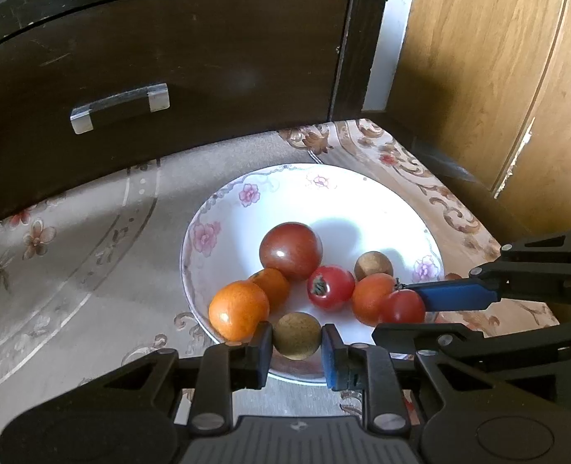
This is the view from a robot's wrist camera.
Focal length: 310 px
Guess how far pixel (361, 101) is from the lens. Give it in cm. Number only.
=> 35.2
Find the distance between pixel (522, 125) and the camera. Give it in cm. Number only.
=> 49.9
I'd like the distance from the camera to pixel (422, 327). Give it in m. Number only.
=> 0.129
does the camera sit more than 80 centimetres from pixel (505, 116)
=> No
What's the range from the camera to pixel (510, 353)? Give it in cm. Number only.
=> 8.5
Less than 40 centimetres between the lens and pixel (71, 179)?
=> Yes
